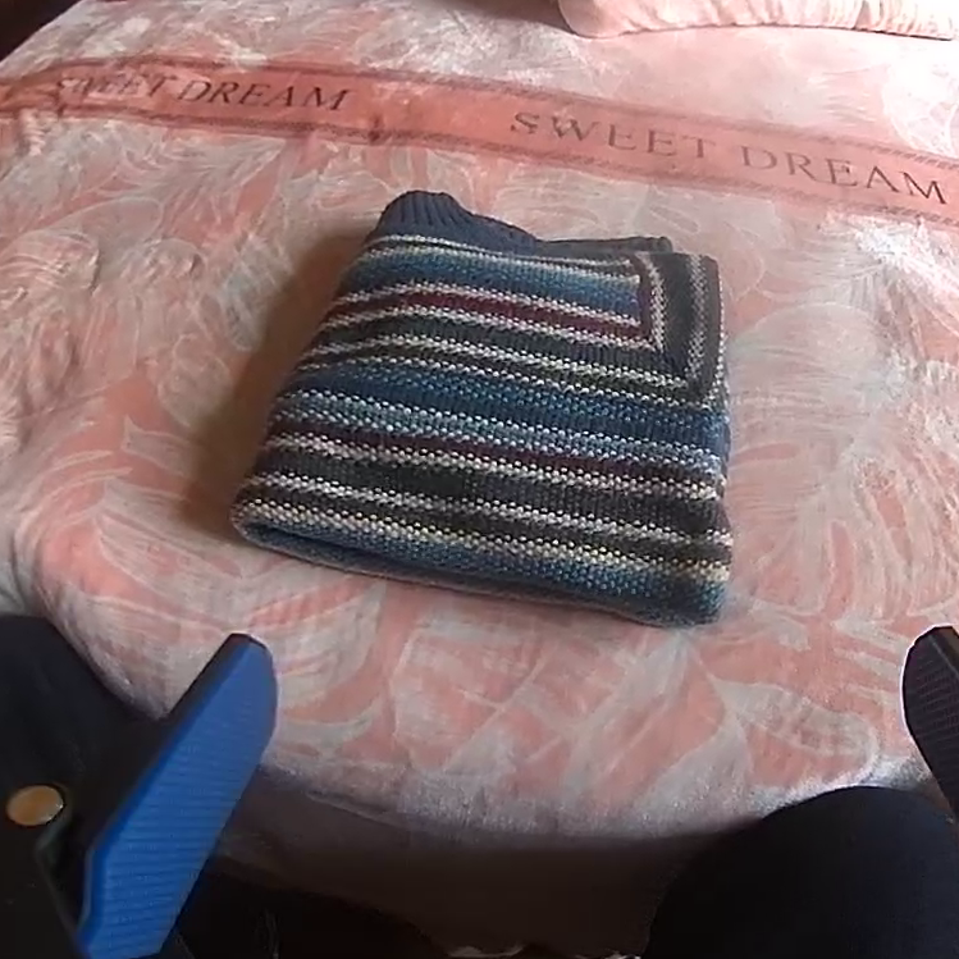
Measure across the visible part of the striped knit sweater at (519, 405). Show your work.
True size ≈ 24.4 cm
Edge pixels: (298, 363), (729, 445)
Apparent size = sqrt((729 - 298)^2 + (445 - 363)^2) = 439 px
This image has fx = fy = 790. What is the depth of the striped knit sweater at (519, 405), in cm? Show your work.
Depth = focal length * true size / apparent size = 790 * 24.4 / 439 = 43.9 cm
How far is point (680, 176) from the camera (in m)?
0.660
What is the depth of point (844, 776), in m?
0.342
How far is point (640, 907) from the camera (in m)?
0.393
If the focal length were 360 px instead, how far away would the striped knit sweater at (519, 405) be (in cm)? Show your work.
Depth = focal length * true size / apparent size = 360 * 24.4 / 439 = 20.0 cm
